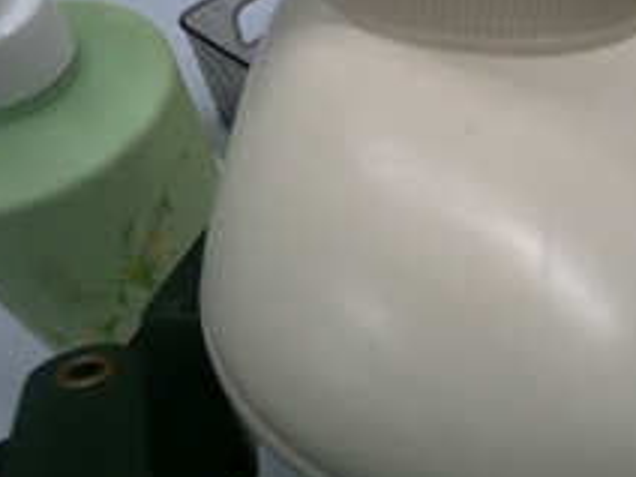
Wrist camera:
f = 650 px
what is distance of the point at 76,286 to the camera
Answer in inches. 7.3 inches
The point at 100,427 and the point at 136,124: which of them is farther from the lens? The point at 136,124
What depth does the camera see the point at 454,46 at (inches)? 2.6 inches
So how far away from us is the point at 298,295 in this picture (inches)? 2.4 inches
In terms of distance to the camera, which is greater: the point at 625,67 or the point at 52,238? The point at 52,238
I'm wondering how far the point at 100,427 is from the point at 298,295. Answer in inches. 0.9 inches
